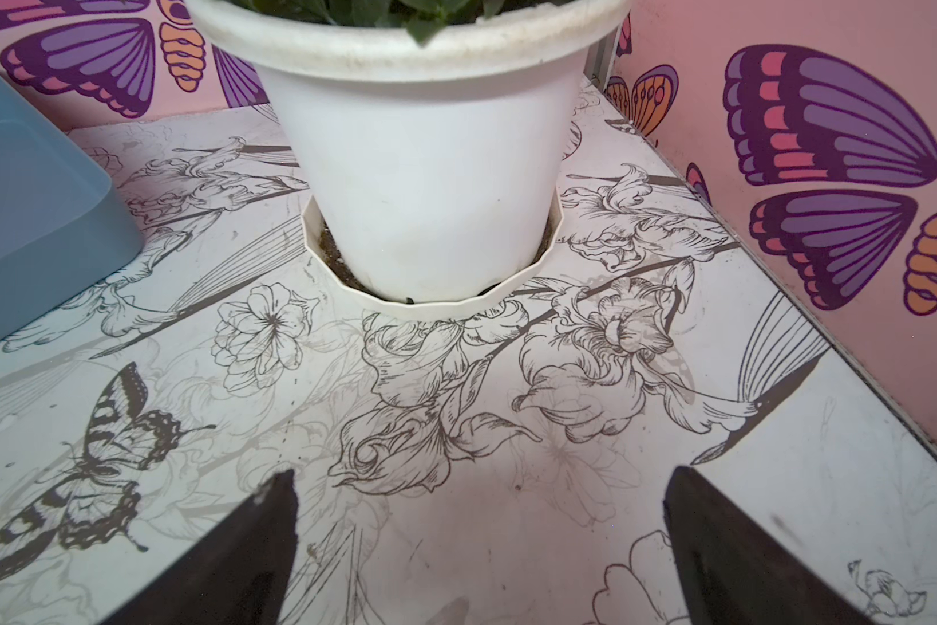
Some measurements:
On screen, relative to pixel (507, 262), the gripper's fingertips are lower.
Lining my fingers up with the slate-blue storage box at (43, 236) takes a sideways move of 23.0 centimeters left.
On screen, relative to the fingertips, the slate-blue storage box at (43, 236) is higher.
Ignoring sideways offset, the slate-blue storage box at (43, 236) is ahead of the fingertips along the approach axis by 12.2 centimeters.
